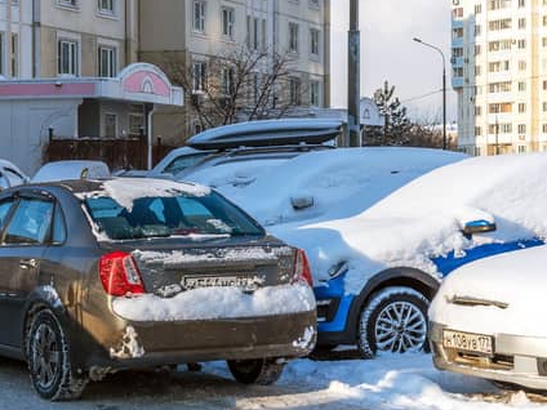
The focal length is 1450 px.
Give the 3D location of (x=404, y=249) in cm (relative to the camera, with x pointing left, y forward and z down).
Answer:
(-105, 1161, 36)

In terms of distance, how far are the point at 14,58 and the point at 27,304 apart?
40.4m

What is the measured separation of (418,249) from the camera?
11.7 metres

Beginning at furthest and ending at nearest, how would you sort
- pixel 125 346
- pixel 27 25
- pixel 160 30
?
pixel 160 30 → pixel 27 25 → pixel 125 346

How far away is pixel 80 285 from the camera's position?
938cm

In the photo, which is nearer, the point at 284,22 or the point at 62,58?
the point at 62,58

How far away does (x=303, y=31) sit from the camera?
7119 centimetres

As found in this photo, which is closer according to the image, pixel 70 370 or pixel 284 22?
pixel 70 370

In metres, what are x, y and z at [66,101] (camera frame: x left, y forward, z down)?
(6.42, 44.70, -3.22)

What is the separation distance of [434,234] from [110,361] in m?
3.66

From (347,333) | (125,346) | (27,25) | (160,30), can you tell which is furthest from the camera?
(160,30)

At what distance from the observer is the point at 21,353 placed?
10096mm

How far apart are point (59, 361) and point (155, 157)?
40271 millimetres

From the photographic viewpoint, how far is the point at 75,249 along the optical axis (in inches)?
378

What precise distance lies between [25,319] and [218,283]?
1.50 meters

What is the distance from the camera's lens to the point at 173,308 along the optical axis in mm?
9217

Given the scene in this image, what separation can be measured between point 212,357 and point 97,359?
29.6 inches

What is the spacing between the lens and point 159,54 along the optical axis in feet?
192

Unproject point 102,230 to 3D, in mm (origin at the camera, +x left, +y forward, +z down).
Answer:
(1139, 9629, 168)

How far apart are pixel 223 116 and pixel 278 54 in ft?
35.0

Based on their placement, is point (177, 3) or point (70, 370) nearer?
point (70, 370)

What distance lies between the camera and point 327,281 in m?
11.3

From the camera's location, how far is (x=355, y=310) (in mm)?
11342
